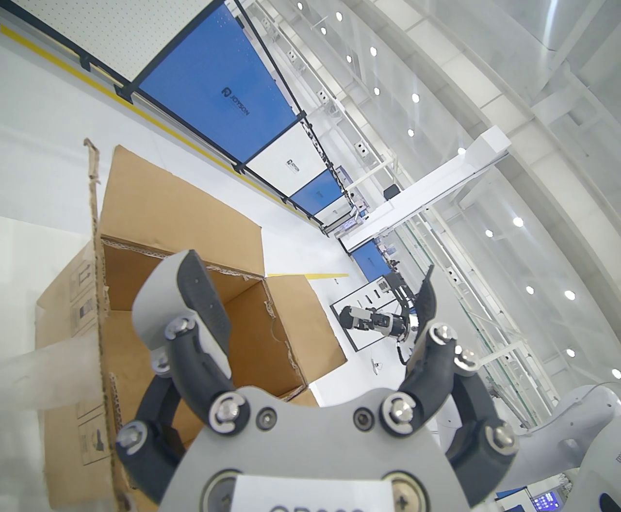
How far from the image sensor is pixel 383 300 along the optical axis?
9.737 feet

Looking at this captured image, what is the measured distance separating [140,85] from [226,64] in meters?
0.717

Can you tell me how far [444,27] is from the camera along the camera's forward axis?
179.96 inches

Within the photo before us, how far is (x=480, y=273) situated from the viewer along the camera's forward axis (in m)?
6.338

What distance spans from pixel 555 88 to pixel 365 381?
18.955 feet

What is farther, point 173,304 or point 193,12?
point 193,12

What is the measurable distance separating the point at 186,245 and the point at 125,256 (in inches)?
3.16

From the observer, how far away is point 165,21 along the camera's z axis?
150.2cm

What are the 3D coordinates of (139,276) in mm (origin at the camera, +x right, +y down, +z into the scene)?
(-240, 28, 309)

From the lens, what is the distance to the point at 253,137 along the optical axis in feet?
8.865

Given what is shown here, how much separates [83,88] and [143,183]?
2.021 meters

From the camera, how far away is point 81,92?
1.368 m

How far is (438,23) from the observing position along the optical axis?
4621 mm

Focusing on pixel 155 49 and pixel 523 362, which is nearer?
pixel 155 49

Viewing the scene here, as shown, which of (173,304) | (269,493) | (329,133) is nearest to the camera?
(269,493)

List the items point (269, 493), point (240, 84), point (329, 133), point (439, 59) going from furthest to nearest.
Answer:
point (329, 133) → point (439, 59) → point (240, 84) → point (269, 493)

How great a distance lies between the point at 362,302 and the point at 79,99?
3.211m

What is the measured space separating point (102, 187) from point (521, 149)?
6.370 m

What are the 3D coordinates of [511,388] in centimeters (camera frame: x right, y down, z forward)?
(531.4, 358.0, 589.5)

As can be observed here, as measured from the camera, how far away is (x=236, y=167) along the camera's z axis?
2898 millimetres

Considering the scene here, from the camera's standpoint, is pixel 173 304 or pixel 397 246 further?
pixel 397 246

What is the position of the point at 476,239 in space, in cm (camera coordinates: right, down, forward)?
(456.5, -48.8, 644.7)

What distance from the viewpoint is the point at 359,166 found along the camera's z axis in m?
6.814
